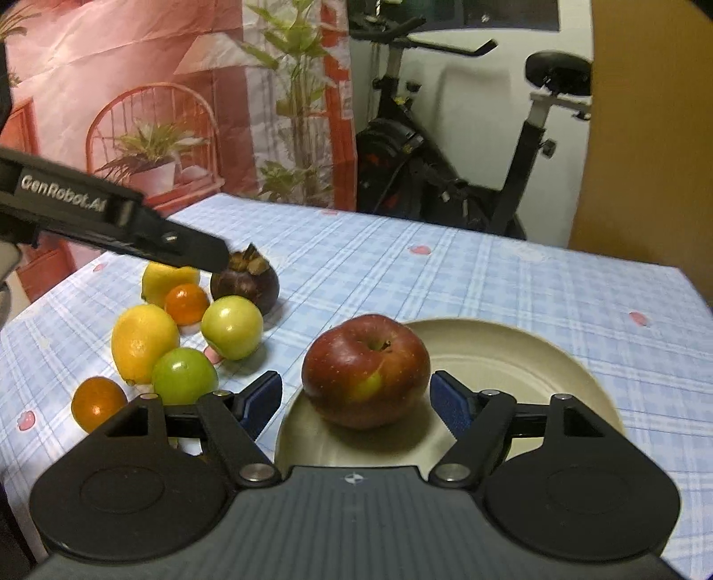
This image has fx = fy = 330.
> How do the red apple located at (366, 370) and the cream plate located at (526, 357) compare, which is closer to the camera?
red apple
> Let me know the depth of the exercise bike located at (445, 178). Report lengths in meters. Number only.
0.824
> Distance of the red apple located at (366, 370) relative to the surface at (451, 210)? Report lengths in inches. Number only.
40.8
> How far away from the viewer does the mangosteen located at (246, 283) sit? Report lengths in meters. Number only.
0.253
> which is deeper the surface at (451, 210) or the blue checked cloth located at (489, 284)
surface at (451, 210)
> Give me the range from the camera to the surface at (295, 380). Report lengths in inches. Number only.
8.9
